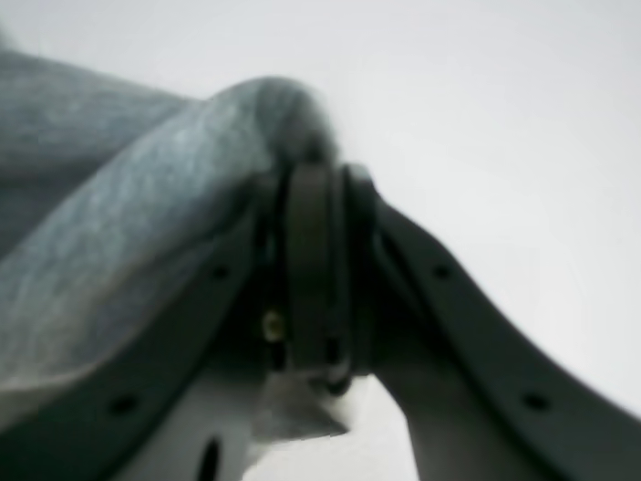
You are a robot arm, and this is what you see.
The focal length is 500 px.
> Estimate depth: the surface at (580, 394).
0.060 m
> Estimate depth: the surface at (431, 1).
0.289 m
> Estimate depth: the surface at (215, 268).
0.087 m
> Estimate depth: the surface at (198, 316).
0.076 m
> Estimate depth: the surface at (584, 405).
0.058 m
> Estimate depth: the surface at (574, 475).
0.048 m
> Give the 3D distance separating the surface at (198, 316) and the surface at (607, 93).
0.305 m
